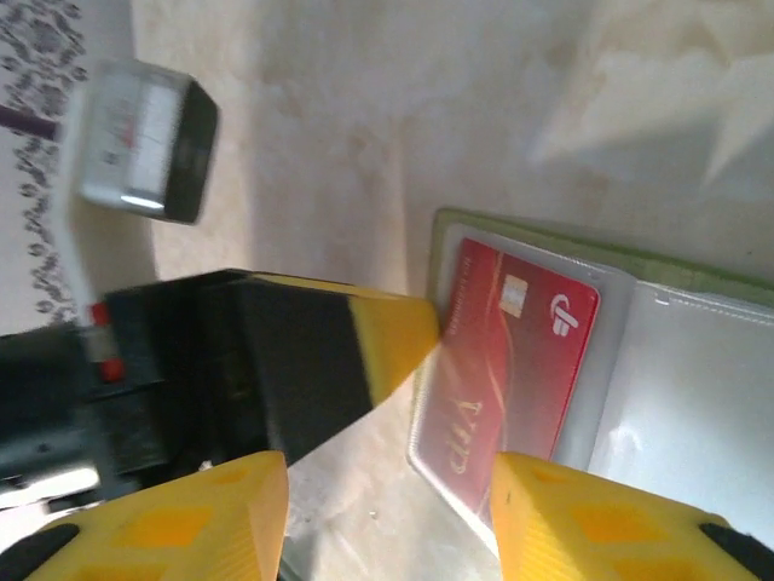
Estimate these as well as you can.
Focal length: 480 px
Are you pointing at the card at (521,351) closely enough that the miss is under 0.02 meters? Format: JSON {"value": false}
The card at (521,351) — how far ahead of the fingertips along the approach axis in m? Format: JSON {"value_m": 0.05}
